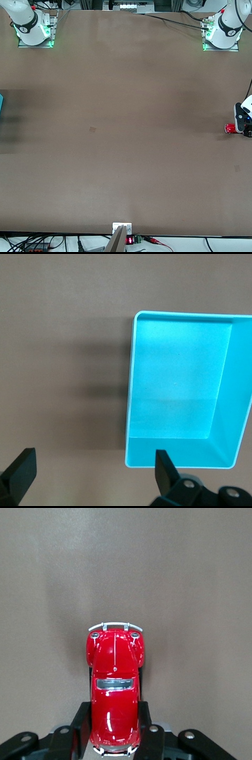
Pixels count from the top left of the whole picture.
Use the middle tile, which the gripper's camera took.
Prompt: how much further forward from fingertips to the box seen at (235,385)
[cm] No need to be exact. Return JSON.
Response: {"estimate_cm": 27}

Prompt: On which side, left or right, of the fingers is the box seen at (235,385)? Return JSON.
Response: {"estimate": "right"}

